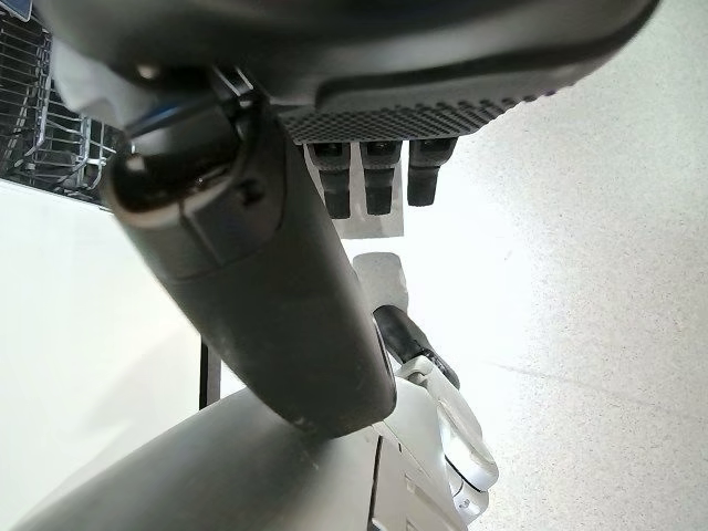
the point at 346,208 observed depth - 175 mm
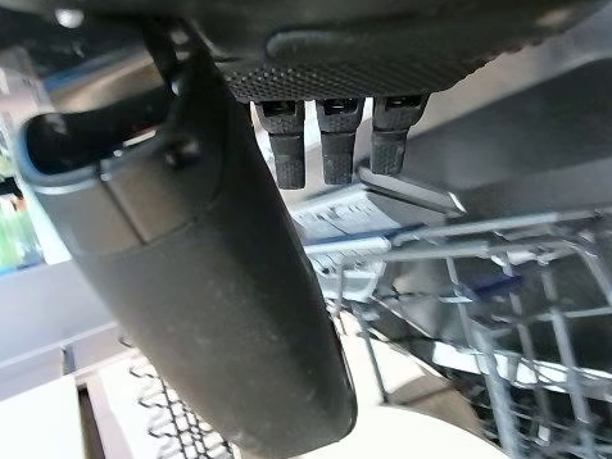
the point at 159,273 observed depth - 60 mm
